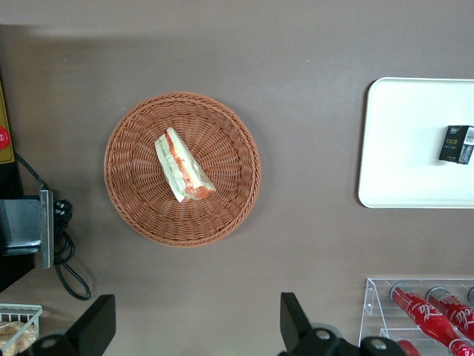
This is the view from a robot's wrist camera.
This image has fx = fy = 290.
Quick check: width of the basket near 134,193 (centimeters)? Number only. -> 29.3
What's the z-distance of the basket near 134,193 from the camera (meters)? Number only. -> 0.579
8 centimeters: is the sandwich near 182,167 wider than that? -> No
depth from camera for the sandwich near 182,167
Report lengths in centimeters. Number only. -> 49.5
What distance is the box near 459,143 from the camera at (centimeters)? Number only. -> 55.7
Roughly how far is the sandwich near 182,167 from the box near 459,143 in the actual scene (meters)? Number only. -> 0.533
